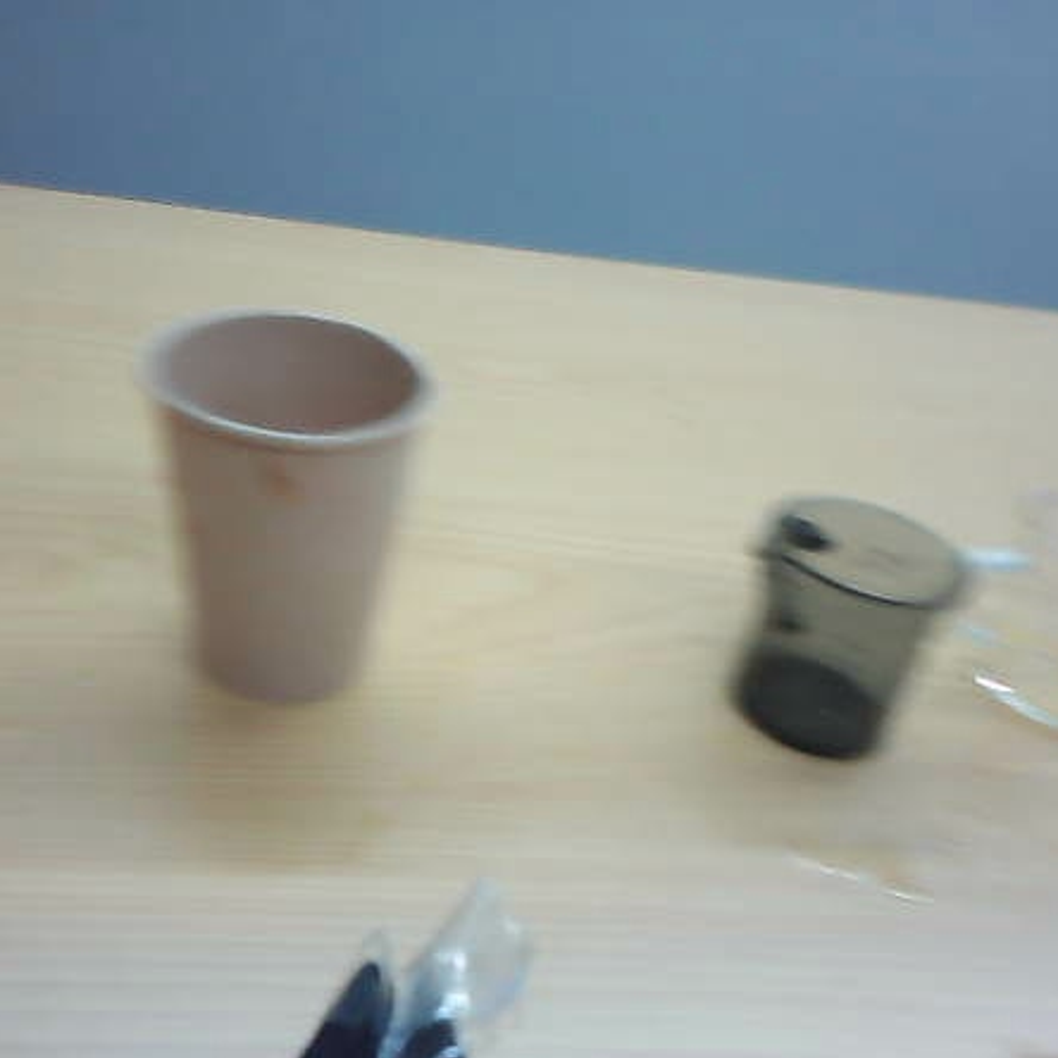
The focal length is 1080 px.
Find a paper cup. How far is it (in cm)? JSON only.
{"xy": [294, 411], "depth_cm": 31.7}
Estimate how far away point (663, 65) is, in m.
0.64
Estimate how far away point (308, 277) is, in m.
0.59
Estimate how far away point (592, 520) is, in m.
0.43
